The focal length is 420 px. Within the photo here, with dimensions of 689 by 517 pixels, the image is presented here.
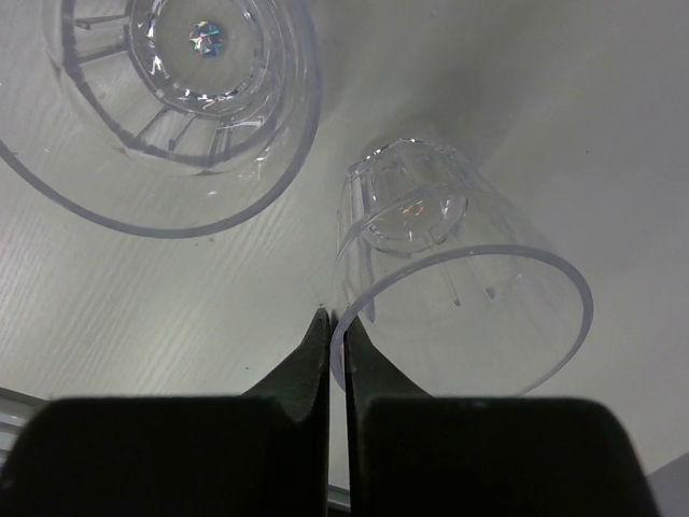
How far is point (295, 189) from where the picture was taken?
21.0 cm

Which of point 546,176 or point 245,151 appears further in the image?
point 546,176

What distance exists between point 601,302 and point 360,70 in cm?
22.1

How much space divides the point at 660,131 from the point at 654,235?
68 millimetres

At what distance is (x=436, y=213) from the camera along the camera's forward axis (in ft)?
0.708

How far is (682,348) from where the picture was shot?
0.317m

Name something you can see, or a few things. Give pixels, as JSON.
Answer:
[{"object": "clear cup", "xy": [463, 291]}]

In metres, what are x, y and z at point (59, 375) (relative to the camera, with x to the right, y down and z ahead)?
(-0.177, 0.072, 0.260)

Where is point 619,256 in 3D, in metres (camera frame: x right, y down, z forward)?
(0.172, -0.002, 0.258)

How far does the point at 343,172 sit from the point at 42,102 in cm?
13.4

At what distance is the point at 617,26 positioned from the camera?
184 millimetres

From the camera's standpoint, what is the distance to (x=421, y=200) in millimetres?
212

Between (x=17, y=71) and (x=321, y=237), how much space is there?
148mm

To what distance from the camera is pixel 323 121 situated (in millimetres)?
193

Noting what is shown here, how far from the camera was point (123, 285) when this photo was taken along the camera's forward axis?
0.754ft

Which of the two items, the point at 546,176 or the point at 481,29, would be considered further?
the point at 546,176

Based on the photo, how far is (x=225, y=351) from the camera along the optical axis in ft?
0.868

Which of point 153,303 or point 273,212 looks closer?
point 273,212
